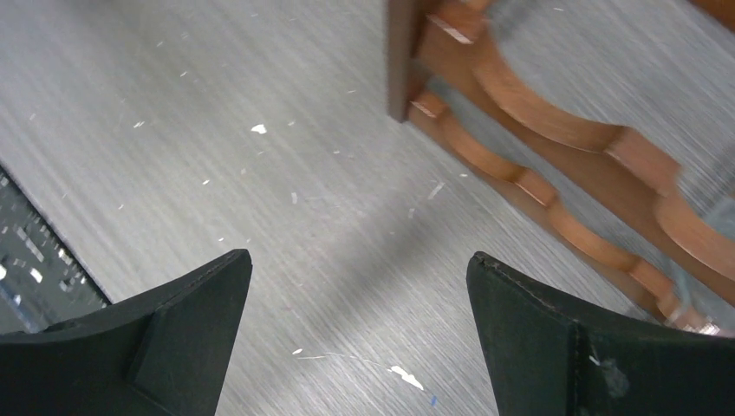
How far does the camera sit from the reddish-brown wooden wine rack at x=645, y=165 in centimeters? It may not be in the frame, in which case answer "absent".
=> Approximately 14 cm
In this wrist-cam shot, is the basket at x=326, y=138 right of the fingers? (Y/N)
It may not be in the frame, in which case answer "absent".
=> absent
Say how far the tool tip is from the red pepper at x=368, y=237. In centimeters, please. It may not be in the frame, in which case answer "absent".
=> absent
